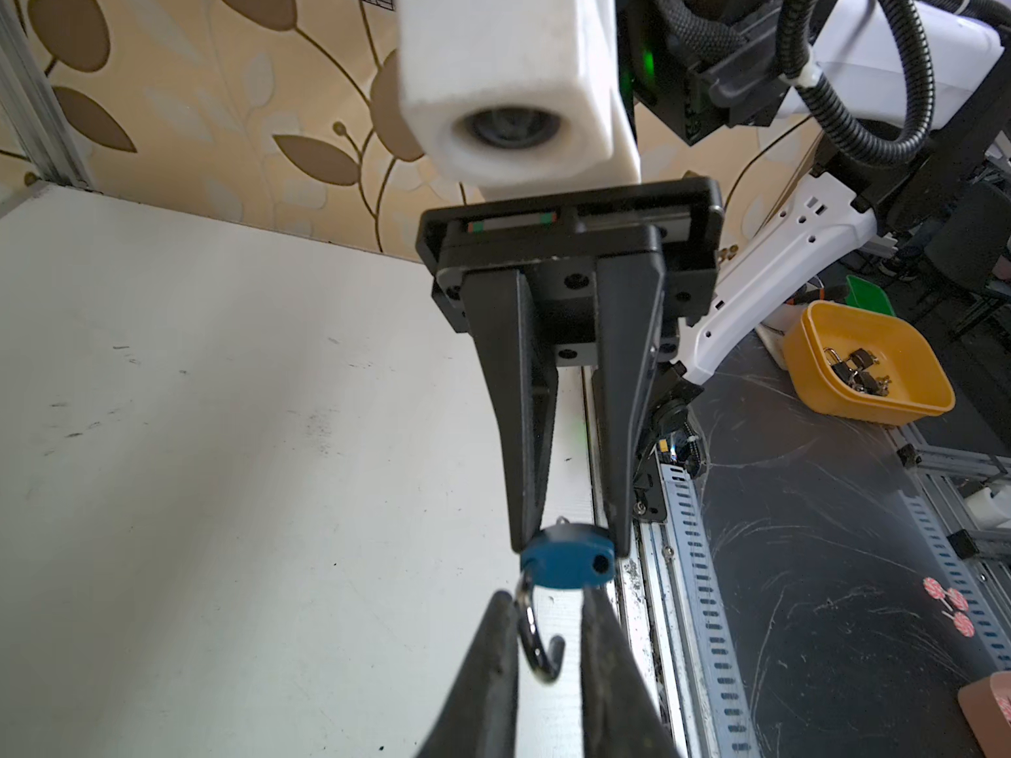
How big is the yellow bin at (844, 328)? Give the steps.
Physical span ≈ 25.8 cm
Edge pixels: (782, 347), (950, 386)
Span in the image = √((950 - 782)² + (386 - 347)²) = 172 px
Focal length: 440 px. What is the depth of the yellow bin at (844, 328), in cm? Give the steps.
Distance = focal length · physical span / span in the image = 440 · 25.8 / 172 = 66.0 cm
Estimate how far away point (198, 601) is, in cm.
33.8
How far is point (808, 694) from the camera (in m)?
0.414
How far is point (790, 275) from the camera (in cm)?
37.8
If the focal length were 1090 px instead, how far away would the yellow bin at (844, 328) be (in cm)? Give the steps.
Distance = focal length · physical span / span in the image = 1090 · 25.8 / 172 = 163.5 cm
